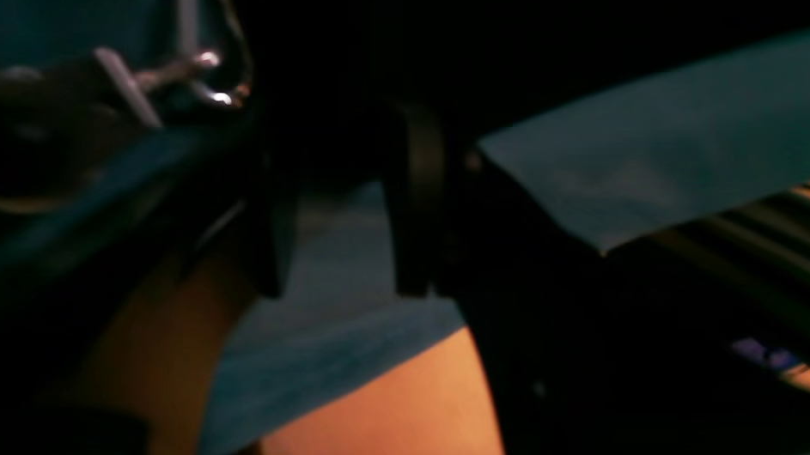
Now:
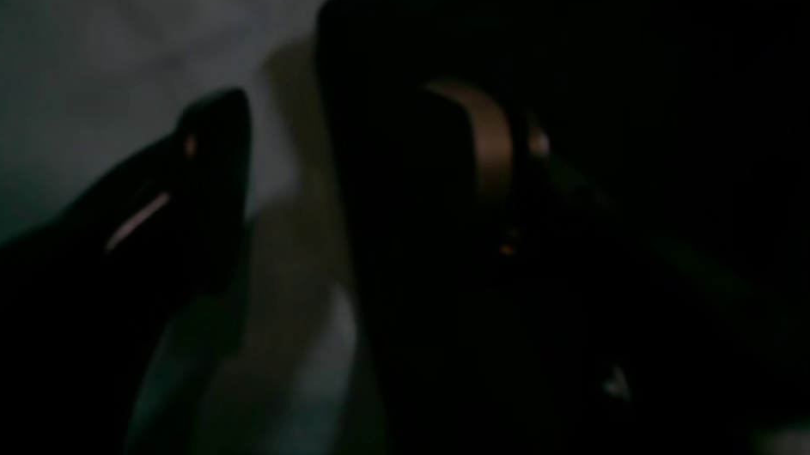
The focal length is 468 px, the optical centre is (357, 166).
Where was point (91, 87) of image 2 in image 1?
out of view
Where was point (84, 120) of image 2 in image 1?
out of view
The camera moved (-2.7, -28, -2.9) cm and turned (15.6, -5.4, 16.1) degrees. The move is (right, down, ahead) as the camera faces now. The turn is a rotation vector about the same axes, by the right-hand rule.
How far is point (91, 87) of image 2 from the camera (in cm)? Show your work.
Match in image 1: out of view, so can't triangulate
Estimated depth ≈ 13.1 cm
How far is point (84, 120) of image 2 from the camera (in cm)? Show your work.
Match in image 1: out of view, so can't triangulate
Estimated depth ≈ 13.1 cm
